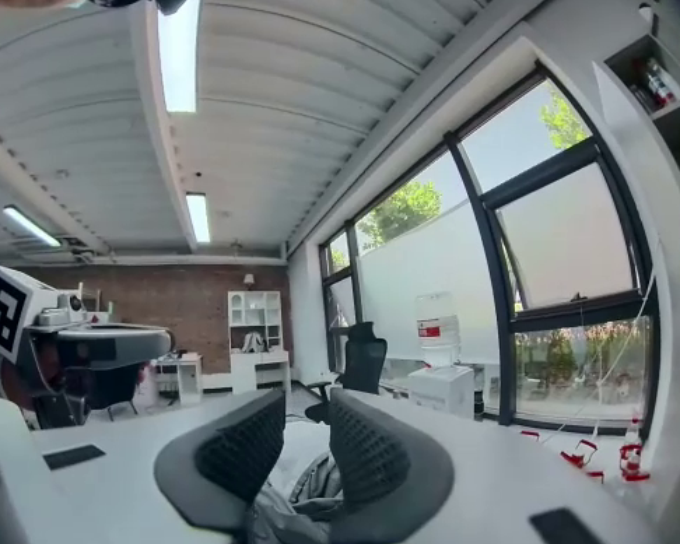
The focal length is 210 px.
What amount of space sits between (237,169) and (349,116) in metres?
1.379

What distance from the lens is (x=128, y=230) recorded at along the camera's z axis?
2.585 m

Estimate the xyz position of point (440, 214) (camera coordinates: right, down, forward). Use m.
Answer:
(0.945, -0.539, 1.937)

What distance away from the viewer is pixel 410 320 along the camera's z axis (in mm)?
2256

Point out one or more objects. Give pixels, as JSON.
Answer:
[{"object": "jacket", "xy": [294, 505]}]

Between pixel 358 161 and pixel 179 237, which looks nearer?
pixel 358 161

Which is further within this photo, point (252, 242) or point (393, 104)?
point (252, 242)

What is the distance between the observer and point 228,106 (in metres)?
1.423

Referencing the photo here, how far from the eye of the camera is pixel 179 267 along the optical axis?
3679 mm

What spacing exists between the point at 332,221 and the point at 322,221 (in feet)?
0.561

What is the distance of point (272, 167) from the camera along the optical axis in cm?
228.7

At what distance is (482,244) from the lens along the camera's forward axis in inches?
62.50

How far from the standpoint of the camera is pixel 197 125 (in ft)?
4.862

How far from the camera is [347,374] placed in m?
2.053

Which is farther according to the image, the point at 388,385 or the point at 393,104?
the point at 388,385

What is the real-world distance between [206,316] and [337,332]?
272.1 cm

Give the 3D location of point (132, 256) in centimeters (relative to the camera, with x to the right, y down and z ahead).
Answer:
(-414.2, -39.9, 305.0)

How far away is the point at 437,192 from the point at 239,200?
8.189 ft
